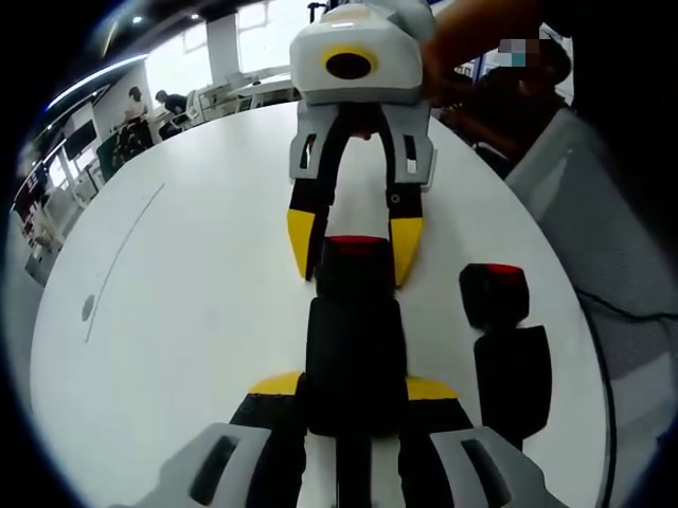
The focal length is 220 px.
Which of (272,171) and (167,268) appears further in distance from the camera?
(272,171)

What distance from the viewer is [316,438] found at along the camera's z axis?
10.0 cm

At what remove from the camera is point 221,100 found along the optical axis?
105.79 inches

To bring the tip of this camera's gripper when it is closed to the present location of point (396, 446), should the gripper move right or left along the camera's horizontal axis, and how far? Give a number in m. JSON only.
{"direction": "right", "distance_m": 0.023}

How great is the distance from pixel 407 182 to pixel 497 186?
224mm

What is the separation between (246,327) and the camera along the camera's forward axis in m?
0.137

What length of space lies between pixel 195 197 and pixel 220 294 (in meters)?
0.171

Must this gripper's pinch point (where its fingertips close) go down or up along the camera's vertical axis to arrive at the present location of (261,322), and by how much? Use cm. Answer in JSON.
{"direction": "up", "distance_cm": 2.4}

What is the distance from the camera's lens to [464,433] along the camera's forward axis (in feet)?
0.171

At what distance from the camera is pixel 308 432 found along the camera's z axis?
0.103 metres

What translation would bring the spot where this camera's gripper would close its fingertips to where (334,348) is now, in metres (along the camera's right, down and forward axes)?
(-0.011, -0.022, -0.015)

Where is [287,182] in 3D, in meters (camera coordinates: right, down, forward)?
(-0.071, -0.100, 0.235)

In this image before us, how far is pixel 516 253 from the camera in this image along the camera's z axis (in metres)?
0.183

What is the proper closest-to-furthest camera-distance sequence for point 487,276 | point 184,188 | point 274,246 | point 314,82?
point 314,82 < point 487,276 < point 274,246 < point 184,188

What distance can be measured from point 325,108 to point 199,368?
7.87 inches

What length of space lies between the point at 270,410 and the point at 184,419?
0.096 meters

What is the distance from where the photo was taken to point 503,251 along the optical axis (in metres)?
0.184

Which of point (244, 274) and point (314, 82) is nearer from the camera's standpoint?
point (314, 82)

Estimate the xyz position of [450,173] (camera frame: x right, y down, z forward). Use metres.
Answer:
(0.137, -0.132, 0.262)

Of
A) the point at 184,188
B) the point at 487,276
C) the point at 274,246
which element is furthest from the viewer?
the point at 184,188

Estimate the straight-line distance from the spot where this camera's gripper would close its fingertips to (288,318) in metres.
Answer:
0.058

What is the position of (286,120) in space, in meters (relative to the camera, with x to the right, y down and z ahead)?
(-0.142, -0.338, 0.407)

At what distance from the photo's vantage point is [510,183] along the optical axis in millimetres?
274

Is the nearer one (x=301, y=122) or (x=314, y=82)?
(x=314, y=82)

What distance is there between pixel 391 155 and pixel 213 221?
0.184 meters

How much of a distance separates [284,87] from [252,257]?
6.966 feet

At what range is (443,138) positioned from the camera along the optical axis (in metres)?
0.345
